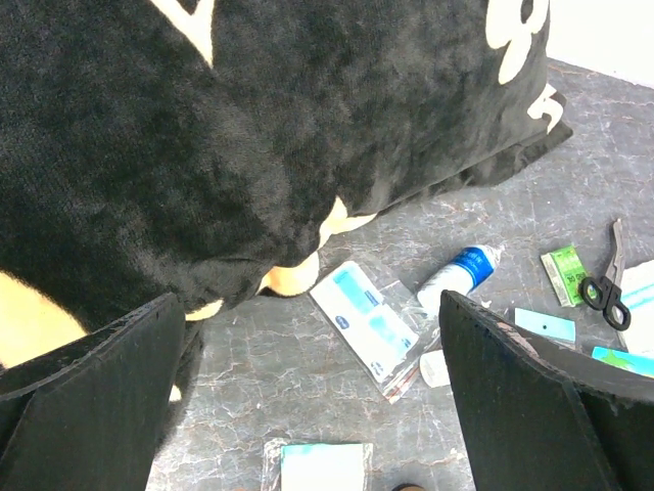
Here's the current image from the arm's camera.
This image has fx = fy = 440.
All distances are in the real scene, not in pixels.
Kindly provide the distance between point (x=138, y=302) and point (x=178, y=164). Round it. 7 centimetres.
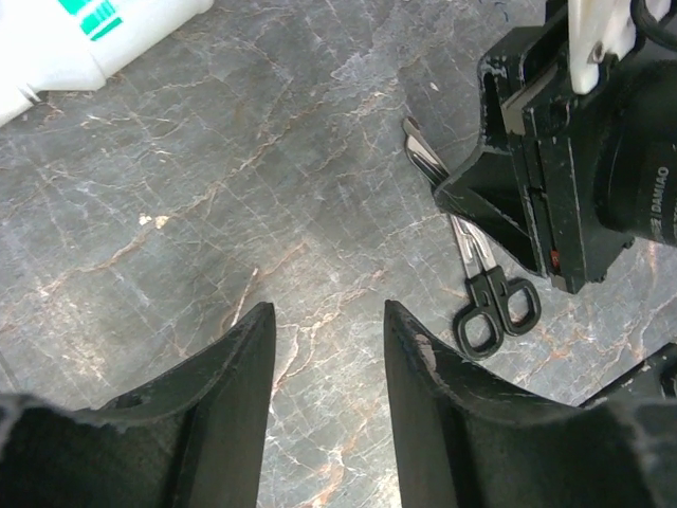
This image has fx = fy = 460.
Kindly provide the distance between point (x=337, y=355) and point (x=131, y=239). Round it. 12 centimetres.
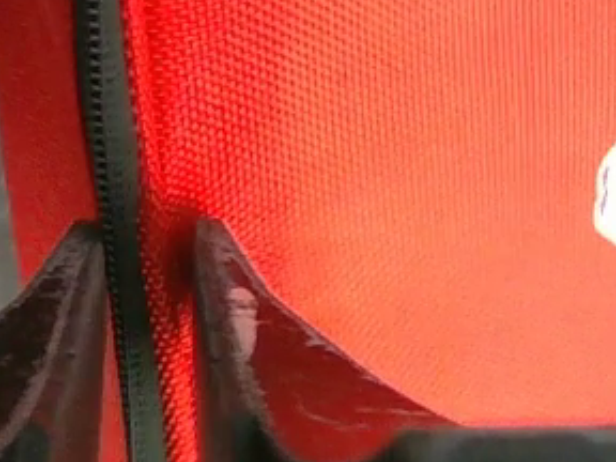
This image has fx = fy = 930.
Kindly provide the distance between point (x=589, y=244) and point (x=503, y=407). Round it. 4 centimetres.
